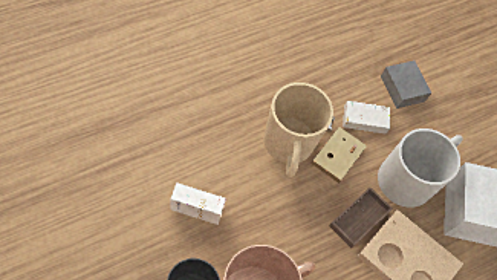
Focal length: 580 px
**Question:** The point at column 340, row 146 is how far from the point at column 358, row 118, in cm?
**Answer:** 5.1

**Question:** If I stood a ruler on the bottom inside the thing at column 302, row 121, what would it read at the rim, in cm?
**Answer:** 8.4

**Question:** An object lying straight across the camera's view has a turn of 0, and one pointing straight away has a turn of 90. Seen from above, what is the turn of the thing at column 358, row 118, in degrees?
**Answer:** 7

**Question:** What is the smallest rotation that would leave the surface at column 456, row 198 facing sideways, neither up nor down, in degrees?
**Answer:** 0

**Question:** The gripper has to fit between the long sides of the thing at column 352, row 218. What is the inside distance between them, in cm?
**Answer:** 3.6

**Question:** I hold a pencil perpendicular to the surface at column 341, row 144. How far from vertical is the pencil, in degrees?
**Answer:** 1

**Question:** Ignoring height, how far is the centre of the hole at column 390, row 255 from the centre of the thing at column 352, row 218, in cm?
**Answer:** 6.3

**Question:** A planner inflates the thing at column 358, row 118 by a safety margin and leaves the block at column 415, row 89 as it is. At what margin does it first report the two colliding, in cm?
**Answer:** 1.8

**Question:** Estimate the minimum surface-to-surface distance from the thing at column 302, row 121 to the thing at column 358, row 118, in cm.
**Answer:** 4.7

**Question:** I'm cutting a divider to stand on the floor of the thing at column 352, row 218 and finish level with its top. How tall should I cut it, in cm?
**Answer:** 1.2

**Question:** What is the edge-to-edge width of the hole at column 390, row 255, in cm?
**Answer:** 3.4

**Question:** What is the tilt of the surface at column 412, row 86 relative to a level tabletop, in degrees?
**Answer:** 0

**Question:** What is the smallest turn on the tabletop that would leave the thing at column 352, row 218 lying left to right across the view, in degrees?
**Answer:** 44

